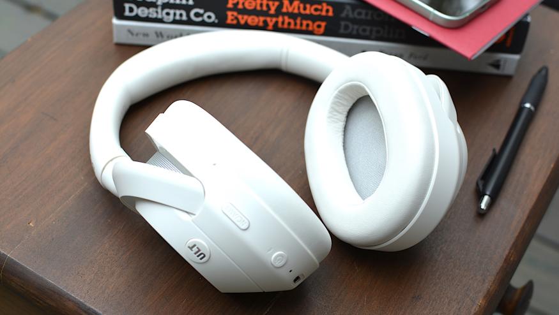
Give the true size of the white book cover at pixel column 336, row 43 along its longest axis. -> 256 mm
I'm about to grab the ear cup at pixel column 402, row 148. How wide is it? -> 76 mm
Is the headphone headband at pixel column 193, row 67 or the white headphone at pixel column 250, row 204 the nearer one? -> the white headphone
Need to know how long the white headphone at pixel column 250, row 204 is before moving on. -> 184 mm
What is the length of the white plastic housing at pixel column 224, row 208 at its widest or tallest, whichever is longer? -> 101 mm
What is the distance between the camera and the ear cup at pixel column 402, row 148? -> 513 mm
